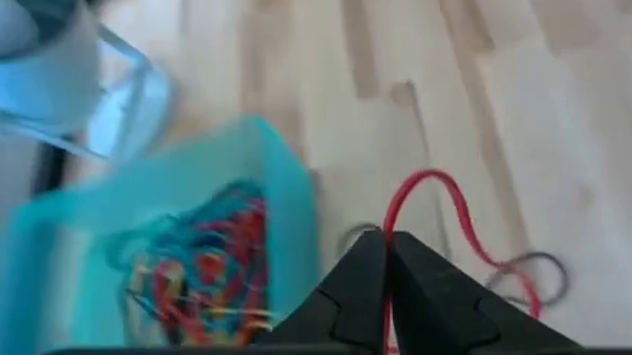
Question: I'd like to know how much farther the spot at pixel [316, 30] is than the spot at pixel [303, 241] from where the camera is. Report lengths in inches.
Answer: 3.7 in

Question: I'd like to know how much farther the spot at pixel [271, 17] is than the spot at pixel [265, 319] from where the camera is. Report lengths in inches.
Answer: 5.4 in

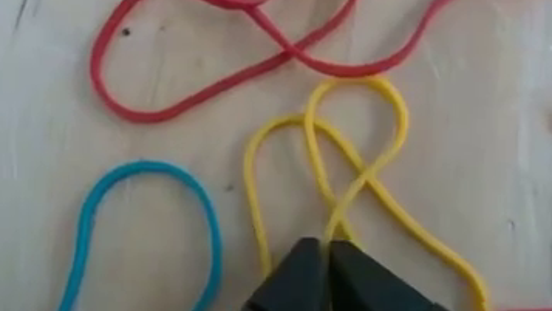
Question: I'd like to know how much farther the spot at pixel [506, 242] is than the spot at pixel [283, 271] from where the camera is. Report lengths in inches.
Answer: 1.1 in

